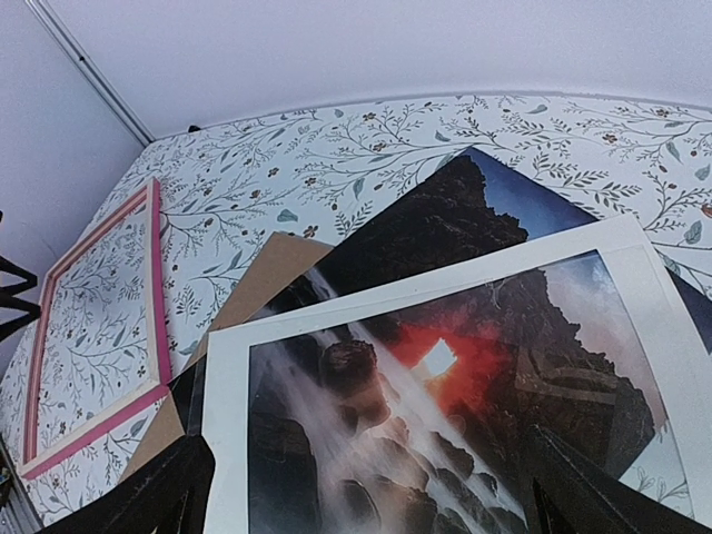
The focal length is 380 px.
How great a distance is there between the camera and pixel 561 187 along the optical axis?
1.002 feet

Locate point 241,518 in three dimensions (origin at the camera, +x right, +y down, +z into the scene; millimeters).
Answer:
(-89, 195, 236)

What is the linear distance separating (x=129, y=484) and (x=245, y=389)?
0.819 ft

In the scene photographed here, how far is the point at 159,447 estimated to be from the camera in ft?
0.982

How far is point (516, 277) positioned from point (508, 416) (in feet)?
0.350

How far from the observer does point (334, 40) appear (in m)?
0.456

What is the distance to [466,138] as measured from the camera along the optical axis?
38.6 centimetres

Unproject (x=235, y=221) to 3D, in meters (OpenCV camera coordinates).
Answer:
(-0.152, -0.053, 0.450)

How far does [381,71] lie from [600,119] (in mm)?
294

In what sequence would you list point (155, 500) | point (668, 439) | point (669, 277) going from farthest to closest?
point (669, 277) > point (668, 439) > point (155, 500)

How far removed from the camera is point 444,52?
16.48 inches

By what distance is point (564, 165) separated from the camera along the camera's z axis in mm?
318

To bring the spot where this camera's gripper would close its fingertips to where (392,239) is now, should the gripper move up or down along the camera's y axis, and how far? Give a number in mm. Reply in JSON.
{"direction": "up", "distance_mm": 75}

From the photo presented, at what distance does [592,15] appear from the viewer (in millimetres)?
295

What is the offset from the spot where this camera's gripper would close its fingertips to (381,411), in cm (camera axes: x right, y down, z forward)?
(1.5, 5.1, 16.0)

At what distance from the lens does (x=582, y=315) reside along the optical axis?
0.779 ft

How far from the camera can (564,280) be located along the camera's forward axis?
0.257m

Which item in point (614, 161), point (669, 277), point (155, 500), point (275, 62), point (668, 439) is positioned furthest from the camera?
point (275, 62)

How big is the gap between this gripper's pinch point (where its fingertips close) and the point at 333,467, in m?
0.174

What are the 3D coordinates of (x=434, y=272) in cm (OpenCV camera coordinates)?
(6.2, 0.6, 30.4)

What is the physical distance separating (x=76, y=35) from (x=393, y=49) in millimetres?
707

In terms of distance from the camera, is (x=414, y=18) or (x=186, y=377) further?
(x=414, y=18)

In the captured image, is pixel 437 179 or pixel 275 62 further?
pixel 275 62

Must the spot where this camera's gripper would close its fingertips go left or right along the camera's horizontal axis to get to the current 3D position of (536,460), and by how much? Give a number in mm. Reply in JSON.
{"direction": "right", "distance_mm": 48}

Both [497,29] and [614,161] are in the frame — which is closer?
[614,161]

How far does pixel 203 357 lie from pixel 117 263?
1.018ft

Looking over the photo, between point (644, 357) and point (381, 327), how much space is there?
19.9 centimetres
